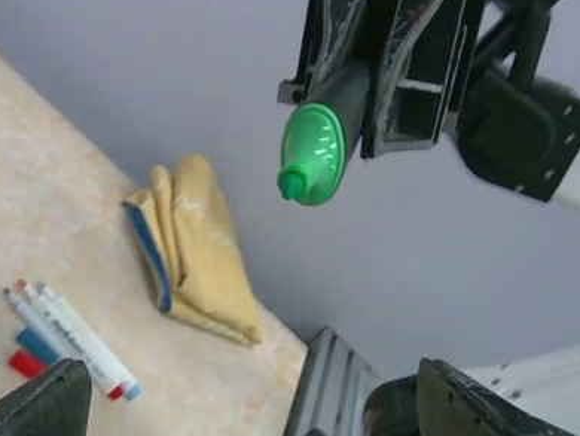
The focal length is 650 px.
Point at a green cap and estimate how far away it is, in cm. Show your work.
Position in the image: (313, 148)
Endpoints: (281, 151), (343, 157)
Size in pixels = √((343 - 281)² + (157 - 151)²) = 62 px
Physical size ≈ 1.7 cm
Depth = focal length · physical size / size in pixels = 650 · 1.7 / 62 = 17.8 cm
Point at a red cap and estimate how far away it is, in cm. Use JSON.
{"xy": [20, 359], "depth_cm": 41.7}
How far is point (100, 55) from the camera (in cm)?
74.4
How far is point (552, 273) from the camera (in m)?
0.72
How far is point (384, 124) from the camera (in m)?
0.22
